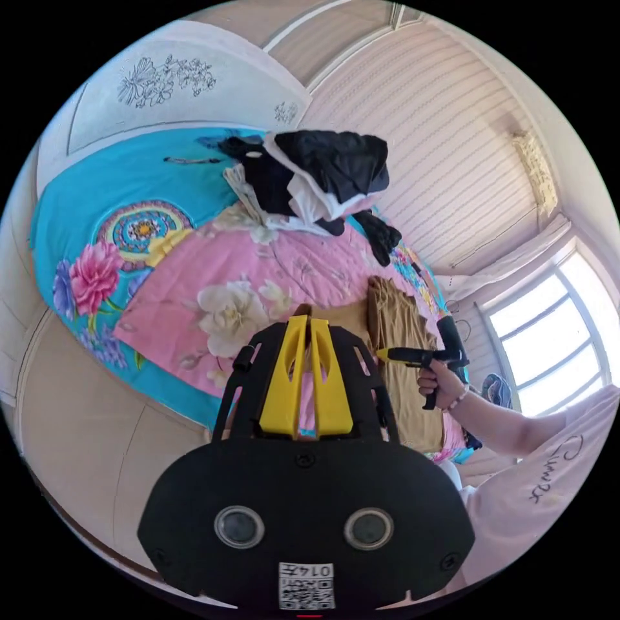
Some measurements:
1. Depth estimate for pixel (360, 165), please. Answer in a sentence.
Along the camera's viewing axis, pixel (360, 165) is 0.335 m out.
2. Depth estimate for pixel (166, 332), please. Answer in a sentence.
Along the camera's viewing axis, pixel (166, 332) is 0.193 m out.
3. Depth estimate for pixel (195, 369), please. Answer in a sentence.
Along the camera's viewing axis, pixel (195, 369) is 0.207 m out.
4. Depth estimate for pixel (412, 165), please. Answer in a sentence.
Along the camera's viewing axis, pixel (412, 165) is 1.241 m out.
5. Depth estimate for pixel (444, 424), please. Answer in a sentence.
Along the camera's viewing axis, pixel (444, 424) is 0.546 m out.
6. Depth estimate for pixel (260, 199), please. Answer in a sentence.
Along the camera's viewing axis, pixel (260, 199) is 0.341 m out.
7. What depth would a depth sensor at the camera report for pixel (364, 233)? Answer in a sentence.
Along the camera's viewing axis, pixel (364, 233) is 0.863 m out.
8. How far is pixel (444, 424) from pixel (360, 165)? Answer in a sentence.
A string stretched from pixel (444, 424) to pixel (360, 165) would measure 0.933 m.
